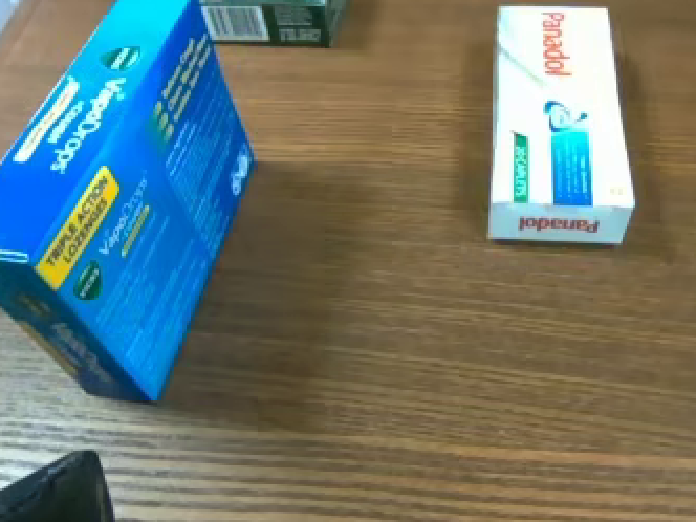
distance from point (621, 342) to point (476, 240)? Report lengths in inches. Digits only.
Answer:
2.6
How far would I have to move to get from point (99, 376) to point (508, 407) in a straight line? Report lengths in inches. Digits only.
Answer:
5.0
How far off is point (508, 407) from whoever took this picture? Report lengths in inches. Digits only.
Answer:
8.5
